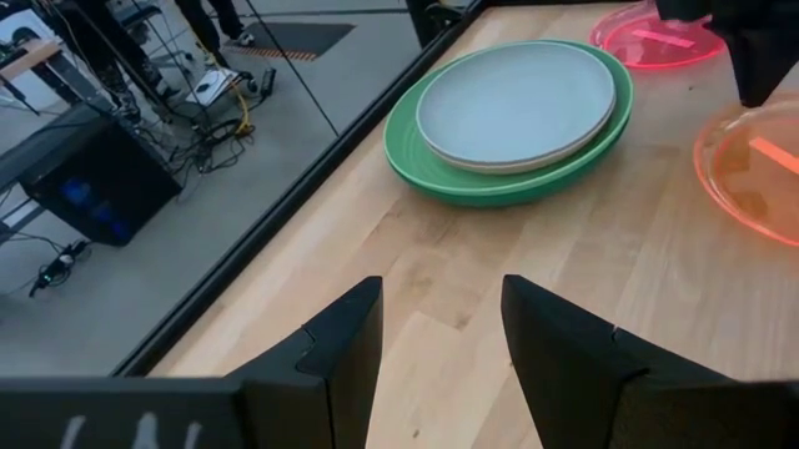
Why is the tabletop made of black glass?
The tabletop isn't black glass; it looks like light-coloured wood.
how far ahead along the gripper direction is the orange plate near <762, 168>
24.2 cm
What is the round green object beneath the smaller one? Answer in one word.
Plate
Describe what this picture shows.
A gripper's black jaws are over a wooden table holding stacked plates and translucent coloured dishes, with cables and equipment on the floor beyond.
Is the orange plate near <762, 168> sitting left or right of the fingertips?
right
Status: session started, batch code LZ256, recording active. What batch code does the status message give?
The batch code is LZ256.
